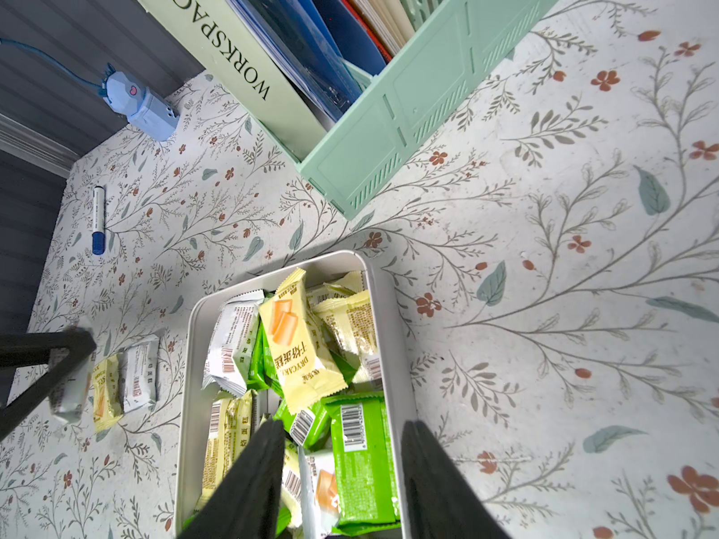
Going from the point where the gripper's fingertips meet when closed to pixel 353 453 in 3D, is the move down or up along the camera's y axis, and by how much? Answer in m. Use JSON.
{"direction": "down", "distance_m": 0.059}

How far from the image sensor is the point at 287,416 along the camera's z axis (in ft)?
0.753

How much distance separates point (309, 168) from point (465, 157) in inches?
5.54

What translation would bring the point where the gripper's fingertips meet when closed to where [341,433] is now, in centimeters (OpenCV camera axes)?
(-0.8, 4.9, 10.0)

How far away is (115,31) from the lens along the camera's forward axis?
1.586 ft

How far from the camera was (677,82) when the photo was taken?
221 mm

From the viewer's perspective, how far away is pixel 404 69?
22.4cm

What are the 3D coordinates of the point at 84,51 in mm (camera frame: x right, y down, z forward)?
(-490, -362, 505)

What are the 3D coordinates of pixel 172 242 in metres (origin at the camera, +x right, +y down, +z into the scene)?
(-0.272, -0.037, 0.426)

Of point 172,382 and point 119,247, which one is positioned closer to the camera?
point 172,382

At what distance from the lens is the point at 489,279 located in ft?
0.777

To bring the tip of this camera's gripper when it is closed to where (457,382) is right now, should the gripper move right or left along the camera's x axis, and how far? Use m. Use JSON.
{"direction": "right", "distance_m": 0.075}

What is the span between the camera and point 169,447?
0.325m

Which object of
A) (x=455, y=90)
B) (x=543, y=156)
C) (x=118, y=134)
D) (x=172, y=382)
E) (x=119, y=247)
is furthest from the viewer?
(x=118, y=134)

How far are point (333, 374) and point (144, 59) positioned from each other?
657 mm

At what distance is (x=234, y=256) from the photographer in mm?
363

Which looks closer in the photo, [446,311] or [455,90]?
[446,311]

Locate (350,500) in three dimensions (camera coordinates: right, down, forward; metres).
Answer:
(-0.006, 0.132, 0.188)

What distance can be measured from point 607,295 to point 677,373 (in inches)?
1.95

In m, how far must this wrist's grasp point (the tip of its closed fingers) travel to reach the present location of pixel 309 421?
0.137

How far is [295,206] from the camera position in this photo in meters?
0.344

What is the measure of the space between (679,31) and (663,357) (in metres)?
0.221

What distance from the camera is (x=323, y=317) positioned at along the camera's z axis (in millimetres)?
226

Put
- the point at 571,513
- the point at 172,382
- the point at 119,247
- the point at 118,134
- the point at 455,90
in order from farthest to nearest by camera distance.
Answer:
1. the point at 118,134
2. the point at 119,247
3. the point at 172,382
4. the point at 455,90
5. the point at 571,513

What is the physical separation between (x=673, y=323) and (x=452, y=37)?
230 millimetres

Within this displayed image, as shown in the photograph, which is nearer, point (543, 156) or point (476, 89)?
point (543, 156)

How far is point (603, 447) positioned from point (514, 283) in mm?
102
